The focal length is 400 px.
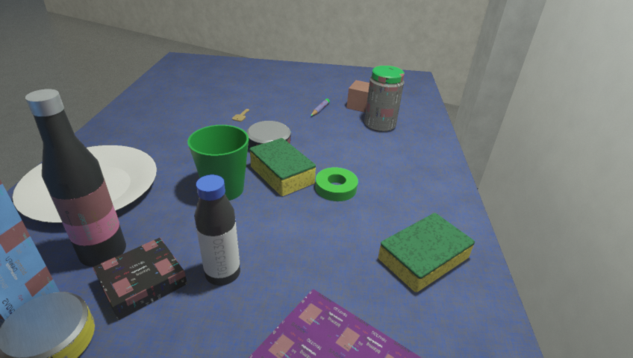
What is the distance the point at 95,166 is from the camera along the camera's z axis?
1.540ft

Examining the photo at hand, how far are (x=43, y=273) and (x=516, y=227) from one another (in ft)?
3.496

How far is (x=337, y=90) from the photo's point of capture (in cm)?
101.8

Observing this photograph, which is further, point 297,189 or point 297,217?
point 297,189

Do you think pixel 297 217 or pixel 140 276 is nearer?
pixel 140 276

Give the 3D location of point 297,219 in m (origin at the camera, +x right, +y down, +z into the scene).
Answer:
(-0.030, 0.063, 0.619)

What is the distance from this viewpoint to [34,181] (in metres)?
0.641

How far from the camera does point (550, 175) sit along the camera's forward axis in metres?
0.938

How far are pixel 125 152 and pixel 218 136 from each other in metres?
0.196

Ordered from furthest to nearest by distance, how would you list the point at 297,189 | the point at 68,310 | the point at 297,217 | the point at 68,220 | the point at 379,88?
the point at 379,88 → the point at 297,189 → the point at 297,217 → the point at 68,220 → the point at 68,310

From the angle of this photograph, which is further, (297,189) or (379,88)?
(379,88)

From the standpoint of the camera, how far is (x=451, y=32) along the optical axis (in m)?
2.670

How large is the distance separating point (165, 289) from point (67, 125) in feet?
0.717

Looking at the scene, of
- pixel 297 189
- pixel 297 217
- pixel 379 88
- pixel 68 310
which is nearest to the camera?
pixel 68 310

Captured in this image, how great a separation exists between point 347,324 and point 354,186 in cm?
26.7

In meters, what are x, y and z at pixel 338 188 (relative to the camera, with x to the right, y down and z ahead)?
(0.036, 0.015, 0.657)

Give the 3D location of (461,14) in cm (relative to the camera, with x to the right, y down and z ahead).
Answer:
(94.5, -107.1, 258.8)

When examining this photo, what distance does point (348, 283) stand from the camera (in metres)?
0.524

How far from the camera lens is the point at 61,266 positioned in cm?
52.4

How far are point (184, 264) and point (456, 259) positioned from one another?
368mm

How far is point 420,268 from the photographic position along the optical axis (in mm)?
507

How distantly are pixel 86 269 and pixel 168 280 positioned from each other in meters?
0.127

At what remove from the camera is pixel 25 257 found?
43.5cm
